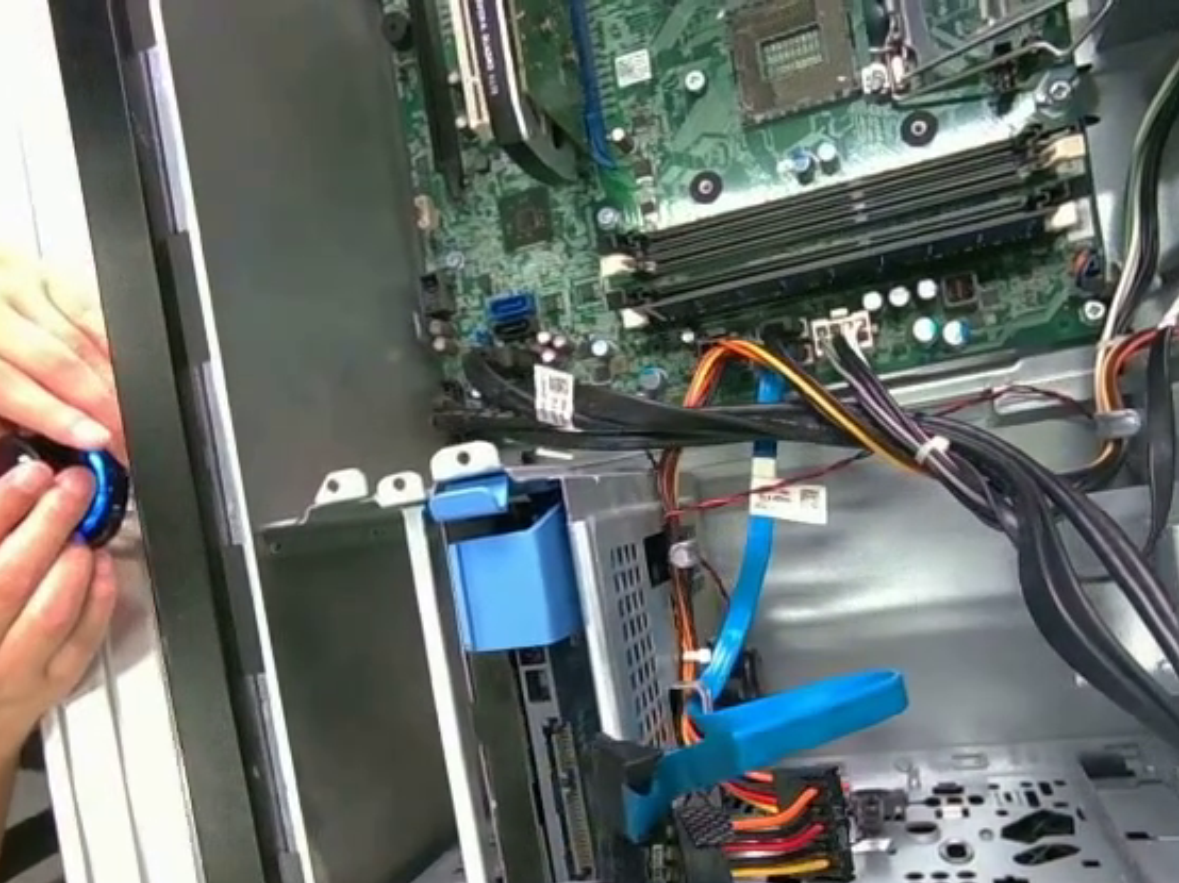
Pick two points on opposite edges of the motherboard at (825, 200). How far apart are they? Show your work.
True size ≈ 24.9 cm
Opposite edges: (416, 200), (1092, 200)
Size in the image = 1092 − 416 = 676 px
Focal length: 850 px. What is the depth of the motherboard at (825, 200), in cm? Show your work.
Depth = focal length × true size ÷ size in the image = 850 × 24.9 ÷ 676 = 31.3 cm
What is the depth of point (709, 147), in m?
0.31
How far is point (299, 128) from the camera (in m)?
0.27
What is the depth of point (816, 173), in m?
0.30
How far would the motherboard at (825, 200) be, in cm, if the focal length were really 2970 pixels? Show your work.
Depth = focal length × true size ÷ size in the image = 2970 × 24.9 ÷ 676 = 109.4 cm
